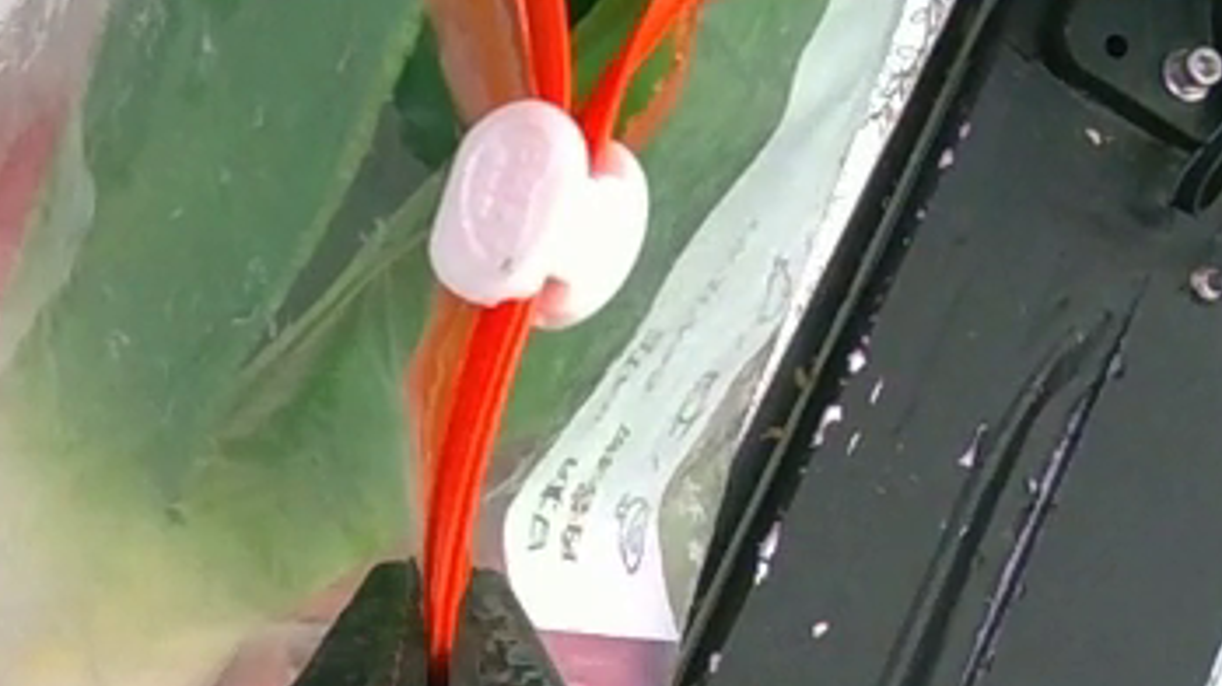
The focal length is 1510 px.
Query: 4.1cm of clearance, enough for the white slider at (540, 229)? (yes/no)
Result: Yes
